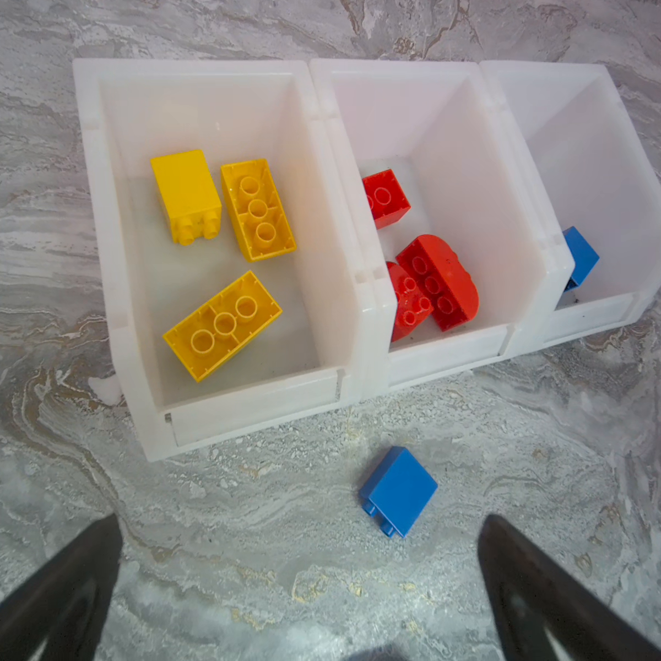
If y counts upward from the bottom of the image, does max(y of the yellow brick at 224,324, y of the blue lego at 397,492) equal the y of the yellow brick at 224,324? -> yes
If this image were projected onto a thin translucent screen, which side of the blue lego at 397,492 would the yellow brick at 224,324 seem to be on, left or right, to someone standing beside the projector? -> left
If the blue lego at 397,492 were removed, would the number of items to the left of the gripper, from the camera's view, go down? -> no
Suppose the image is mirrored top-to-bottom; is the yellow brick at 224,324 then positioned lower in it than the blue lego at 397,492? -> yes
